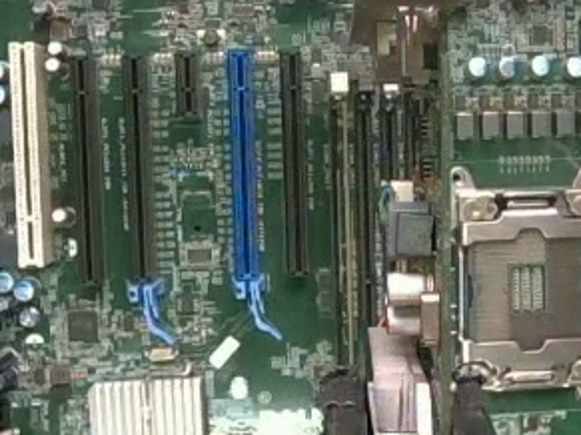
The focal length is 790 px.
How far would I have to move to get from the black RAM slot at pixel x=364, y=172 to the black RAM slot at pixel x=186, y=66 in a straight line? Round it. 8 centimetres
